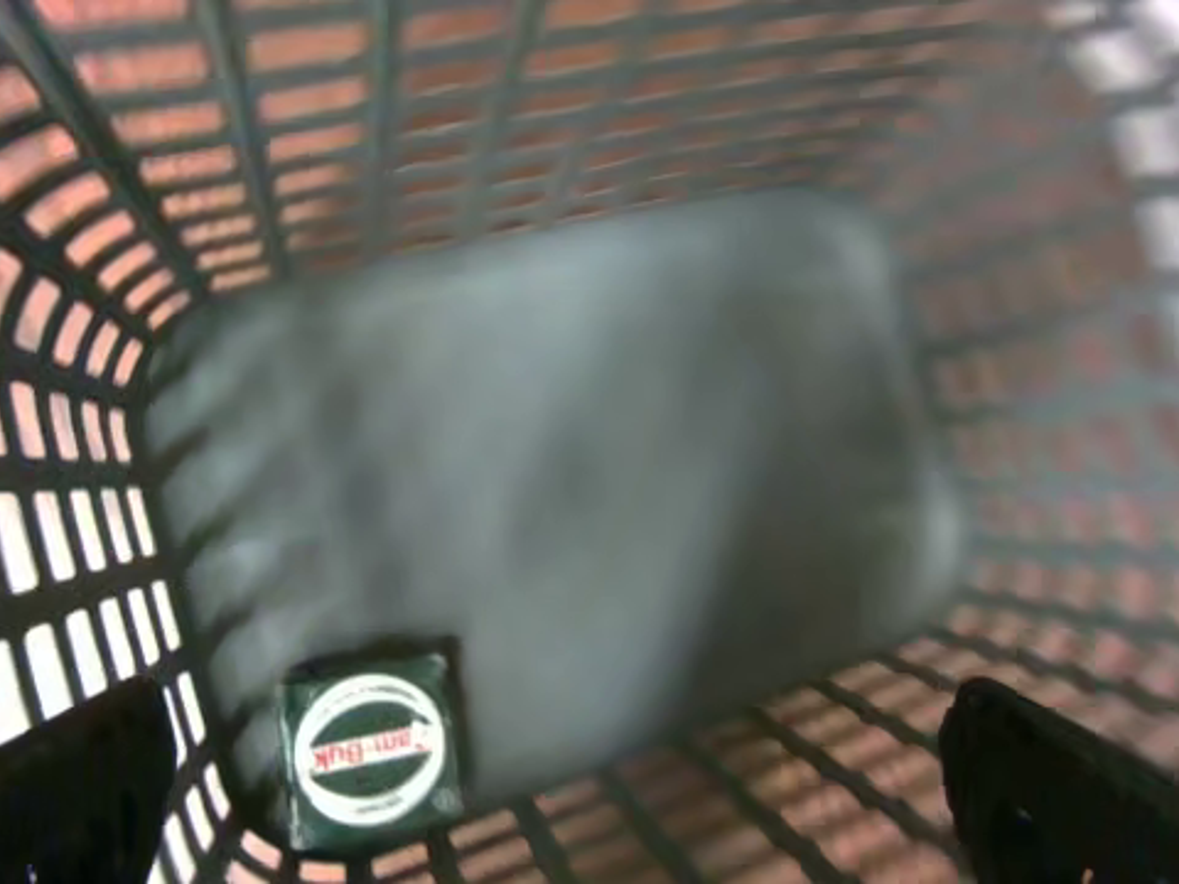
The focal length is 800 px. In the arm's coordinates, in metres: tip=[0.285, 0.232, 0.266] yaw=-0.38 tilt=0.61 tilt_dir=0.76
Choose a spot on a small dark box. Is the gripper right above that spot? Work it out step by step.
Small dark box: pixel (374, 752)
Going straight down, the gripper lands at: (381, 573)
Error right in the image ≈ -0.003 m
Error up in the image ≈ -0.066 m
Image right, in the arm's axes = (cos(yaw), sin(yaw)) = (cos(-0.38), sin(-0.38)) = (0.929, -0.371)
Image up, in the arm's axes = (-sin(yaw), cos(yaw)) = (0.371, 0.929)
Move = error right · image right + error up · image up = -0.003 · (0.929, -0.371) + (-0.066) · (0.371, 0.929) = (-0.027, -0.060) m
New position = tip + move = (0.285, 0.232) + (-0.027, -0.060) = (0.258, 0.172) m
Distance to move = √((-0.027)² + (-0.060)²) = 0.066 m
Lined up (within 0.02 m)? 0.066 ≥ 0.02, so no
